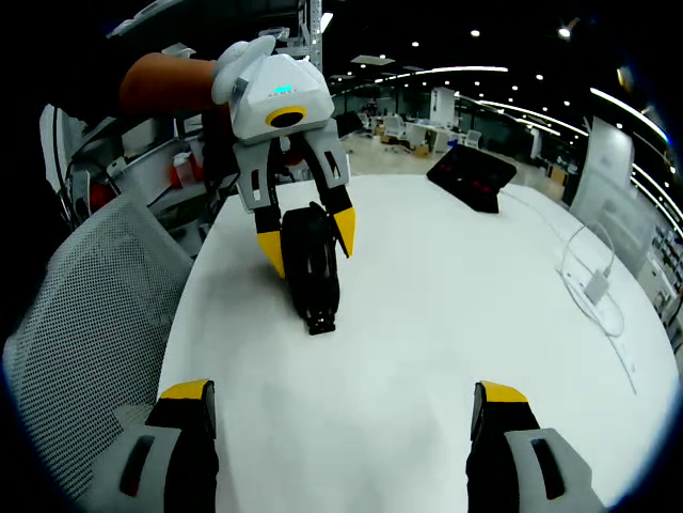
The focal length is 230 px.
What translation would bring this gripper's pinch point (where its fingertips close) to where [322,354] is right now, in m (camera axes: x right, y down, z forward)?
(-0.022, 0.008, 0.056)

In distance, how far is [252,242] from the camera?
314 millimetres

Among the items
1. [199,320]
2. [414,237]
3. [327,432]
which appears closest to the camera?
[327,432]

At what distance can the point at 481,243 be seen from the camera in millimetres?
298

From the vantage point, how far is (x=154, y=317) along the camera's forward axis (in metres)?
0.21

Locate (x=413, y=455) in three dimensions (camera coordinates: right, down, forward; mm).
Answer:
(48, 129, 113)

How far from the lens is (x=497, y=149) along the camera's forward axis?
144.30 inches

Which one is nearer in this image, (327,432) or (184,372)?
(327,432)

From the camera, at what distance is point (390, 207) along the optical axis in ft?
1.23

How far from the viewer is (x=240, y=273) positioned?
0.26m

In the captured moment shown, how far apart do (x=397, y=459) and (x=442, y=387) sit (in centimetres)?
6.8

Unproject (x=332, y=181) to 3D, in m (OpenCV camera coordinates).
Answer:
(-0.011, -0.081, 0.192)

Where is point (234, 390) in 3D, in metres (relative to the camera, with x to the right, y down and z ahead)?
(-0.090, 0.098, 0.151)

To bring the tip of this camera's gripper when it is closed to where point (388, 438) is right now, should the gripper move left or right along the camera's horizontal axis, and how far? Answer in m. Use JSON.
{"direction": "right", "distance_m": 0.028}

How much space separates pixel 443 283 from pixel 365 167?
284.4cm

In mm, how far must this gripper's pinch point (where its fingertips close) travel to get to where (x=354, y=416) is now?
46

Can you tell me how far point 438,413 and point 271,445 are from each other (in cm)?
12.5

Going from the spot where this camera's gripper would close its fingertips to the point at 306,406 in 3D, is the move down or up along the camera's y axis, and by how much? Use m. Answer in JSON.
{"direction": "down", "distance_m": 0.040}

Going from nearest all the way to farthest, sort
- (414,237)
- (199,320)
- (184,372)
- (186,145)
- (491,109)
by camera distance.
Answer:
1. (184,372)
2. (199,320)
3. (414,237)
4. (186,145)
5. (491,109)

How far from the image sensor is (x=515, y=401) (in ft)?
0.22

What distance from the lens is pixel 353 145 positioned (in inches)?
148.90

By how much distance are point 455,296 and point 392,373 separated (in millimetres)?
115

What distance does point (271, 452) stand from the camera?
11.6 cm

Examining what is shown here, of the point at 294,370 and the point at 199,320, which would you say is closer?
the point at 294,370

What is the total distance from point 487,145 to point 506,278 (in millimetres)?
5427

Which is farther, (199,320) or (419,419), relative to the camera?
(199,320)

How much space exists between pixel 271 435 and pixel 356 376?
8.2 centimetres
